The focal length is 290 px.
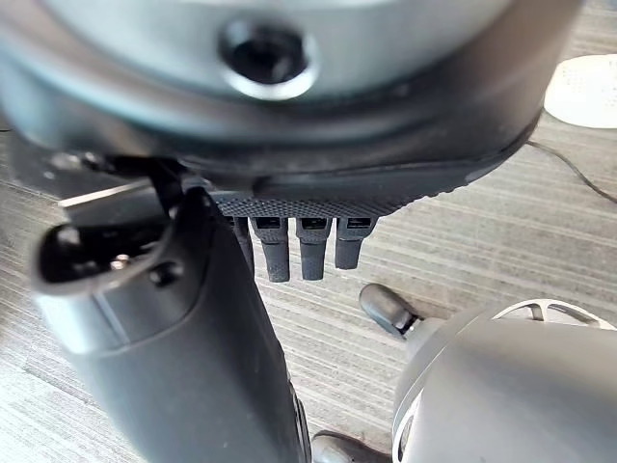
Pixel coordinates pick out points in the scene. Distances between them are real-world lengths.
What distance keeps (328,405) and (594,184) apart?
691 mm

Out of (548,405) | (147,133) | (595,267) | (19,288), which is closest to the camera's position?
(147,133)

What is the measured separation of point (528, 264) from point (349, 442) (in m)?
0.493

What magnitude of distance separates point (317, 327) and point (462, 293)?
0.975 feet

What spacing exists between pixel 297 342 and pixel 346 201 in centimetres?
59.8

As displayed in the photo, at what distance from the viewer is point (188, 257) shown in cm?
5.0

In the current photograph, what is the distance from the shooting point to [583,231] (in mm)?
526

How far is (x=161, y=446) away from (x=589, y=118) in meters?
0.871

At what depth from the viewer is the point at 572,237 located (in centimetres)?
53.1

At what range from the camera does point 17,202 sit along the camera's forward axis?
90.4cm

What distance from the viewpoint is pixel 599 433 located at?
128 mm

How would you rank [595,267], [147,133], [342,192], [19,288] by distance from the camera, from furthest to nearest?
[19,288] → [595,267] → [342,192] → [147,133]

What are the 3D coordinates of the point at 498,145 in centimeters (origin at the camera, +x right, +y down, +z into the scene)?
(4.3, -2.1, 6.5)

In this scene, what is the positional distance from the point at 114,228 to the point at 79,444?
1.082 m

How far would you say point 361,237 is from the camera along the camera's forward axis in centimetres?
14.0

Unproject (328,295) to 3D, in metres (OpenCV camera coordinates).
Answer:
(0.043, 0.114, 0.611)

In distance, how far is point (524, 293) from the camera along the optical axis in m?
0.553

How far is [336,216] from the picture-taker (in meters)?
0.089

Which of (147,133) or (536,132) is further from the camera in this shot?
(536,132)

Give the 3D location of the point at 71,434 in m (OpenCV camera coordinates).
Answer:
(-0.647, 0.530, 0.789)

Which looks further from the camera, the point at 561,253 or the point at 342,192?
the point at 561,253

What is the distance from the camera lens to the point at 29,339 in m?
0.866
